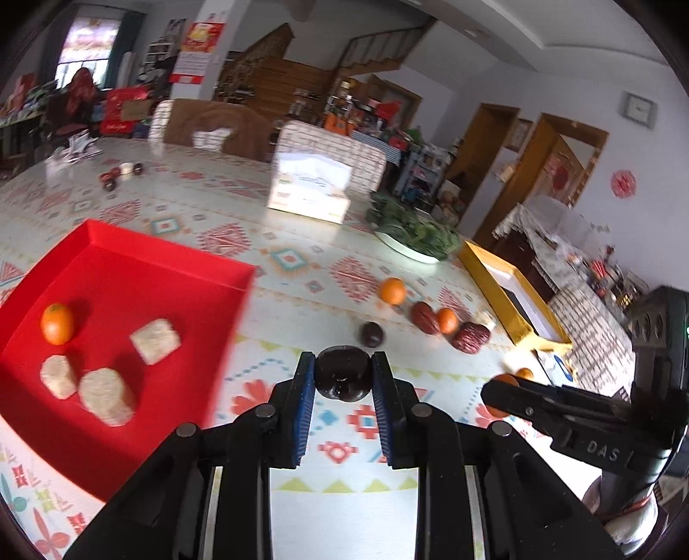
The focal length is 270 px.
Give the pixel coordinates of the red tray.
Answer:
[107, 275]

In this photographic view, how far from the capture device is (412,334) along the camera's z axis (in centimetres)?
32.1

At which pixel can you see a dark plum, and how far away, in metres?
(343, 375), 0.109 metres

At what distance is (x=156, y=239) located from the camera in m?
0.219

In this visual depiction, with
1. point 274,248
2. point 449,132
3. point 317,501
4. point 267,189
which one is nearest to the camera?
point 317,501

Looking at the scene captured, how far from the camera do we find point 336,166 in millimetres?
444

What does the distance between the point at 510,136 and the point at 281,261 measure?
341.2 centimetres

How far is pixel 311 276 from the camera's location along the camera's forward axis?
1.092 ft

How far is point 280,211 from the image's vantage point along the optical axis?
0.441 m

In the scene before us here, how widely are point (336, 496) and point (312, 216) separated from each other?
1.380ft

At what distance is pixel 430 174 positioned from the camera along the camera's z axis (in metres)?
3.681

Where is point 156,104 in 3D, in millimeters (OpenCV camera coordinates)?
(-1831, -1823, 1614)

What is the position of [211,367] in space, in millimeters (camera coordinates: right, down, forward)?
(-105, 61, 186)

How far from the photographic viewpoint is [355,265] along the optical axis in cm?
39.5

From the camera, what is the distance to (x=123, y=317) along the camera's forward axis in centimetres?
17.5

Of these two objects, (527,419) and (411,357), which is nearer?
(527,419)

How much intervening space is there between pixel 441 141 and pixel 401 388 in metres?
4.967

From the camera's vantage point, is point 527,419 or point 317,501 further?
point 317,501

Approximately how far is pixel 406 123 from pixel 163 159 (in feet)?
15.692
